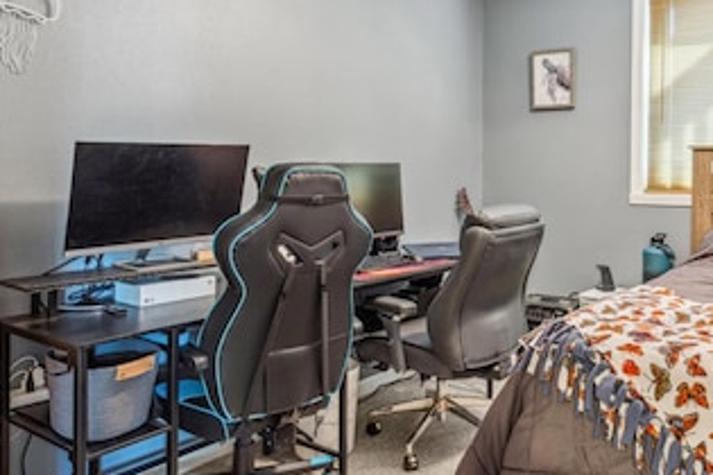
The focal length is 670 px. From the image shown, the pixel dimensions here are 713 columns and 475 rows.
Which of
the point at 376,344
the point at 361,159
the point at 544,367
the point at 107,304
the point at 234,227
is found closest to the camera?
the point at 544,367

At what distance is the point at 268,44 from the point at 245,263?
157cm

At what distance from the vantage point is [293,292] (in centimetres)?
220

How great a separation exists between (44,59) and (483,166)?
121 inches

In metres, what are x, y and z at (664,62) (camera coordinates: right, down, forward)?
(1.97, -1.12, 3.99)

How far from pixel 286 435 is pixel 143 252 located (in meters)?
0.94

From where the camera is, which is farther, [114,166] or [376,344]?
[376,344]

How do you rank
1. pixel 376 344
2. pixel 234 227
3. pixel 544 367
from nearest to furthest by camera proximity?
1. pixel 544 367
2. pixel 234 227
3. pixel 376 344

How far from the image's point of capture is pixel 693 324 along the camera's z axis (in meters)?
1.68

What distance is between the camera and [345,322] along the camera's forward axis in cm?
244

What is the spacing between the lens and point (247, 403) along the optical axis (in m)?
2.24

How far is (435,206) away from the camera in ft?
14.5

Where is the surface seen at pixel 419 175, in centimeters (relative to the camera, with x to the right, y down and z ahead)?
(42, -41, 427)

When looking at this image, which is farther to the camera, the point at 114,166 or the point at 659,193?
the point at 659,193

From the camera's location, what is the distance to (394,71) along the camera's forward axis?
3.99m

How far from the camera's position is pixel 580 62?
14.1ft

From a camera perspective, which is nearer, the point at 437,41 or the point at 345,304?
the point at 345,304

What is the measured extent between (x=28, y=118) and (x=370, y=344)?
1.57 metres

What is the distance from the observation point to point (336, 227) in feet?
7.34

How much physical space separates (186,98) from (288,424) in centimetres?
143

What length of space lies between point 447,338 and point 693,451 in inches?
52.2

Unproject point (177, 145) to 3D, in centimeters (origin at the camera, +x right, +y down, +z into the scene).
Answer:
(-66, -36, 262)

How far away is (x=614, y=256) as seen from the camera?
167 inches
